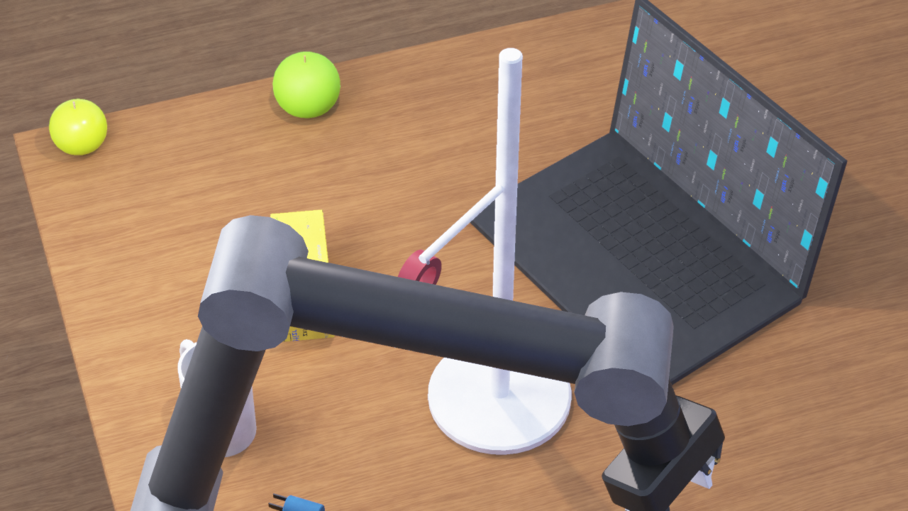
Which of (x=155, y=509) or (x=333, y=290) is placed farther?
(x=155, y=509)

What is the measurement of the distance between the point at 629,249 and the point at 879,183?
337 mm

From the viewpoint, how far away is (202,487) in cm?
203.8

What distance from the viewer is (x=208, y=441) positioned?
6.465 feet

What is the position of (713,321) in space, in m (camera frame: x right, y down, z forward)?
(0.297, 0.075, 2.416)

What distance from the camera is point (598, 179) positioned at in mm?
2566

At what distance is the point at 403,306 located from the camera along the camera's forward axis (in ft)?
5.97

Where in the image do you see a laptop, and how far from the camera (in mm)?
(682, 199), 2545 mm

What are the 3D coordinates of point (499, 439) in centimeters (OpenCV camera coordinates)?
(5.0, 20.1, 229.9)

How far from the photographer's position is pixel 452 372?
92.96 inches

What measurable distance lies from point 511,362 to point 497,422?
486mm

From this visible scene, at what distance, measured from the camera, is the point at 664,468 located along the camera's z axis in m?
1.91

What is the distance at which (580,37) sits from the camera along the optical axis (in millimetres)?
2756

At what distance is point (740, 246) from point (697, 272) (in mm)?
68

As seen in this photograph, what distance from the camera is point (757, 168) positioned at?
7.924ft

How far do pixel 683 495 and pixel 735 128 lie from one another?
439mm

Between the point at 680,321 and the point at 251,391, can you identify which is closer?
the point at 251,391
